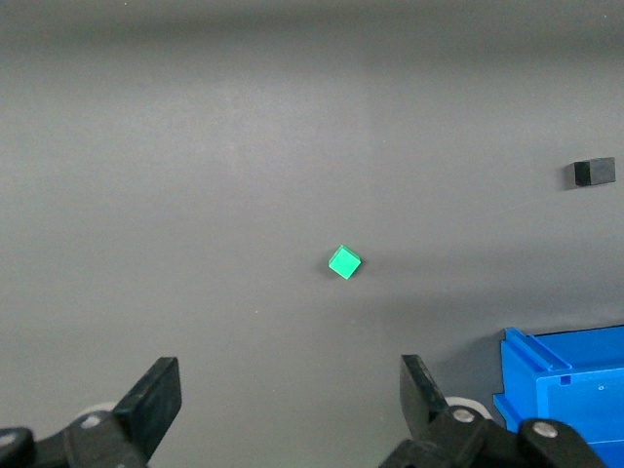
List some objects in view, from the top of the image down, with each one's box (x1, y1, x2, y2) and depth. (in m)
black block: [574, 158, 616, 186]; 0.546 m
green cube: [329, 245, 362, 280]; 0.579 m
blue plastic bin: [494, 327, 624, 468]; 0.476 m

